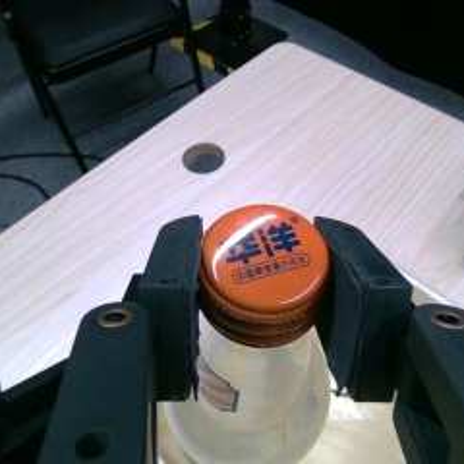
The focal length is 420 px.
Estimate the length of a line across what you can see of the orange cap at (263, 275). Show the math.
Real size ~ 3.3 cm
Edges: (263, 205), (263, 345)
Apparent size = 345 - 205 = 140 px
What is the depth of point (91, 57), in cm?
101.6
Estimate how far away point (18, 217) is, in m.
1.258
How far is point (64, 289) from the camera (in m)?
0.404
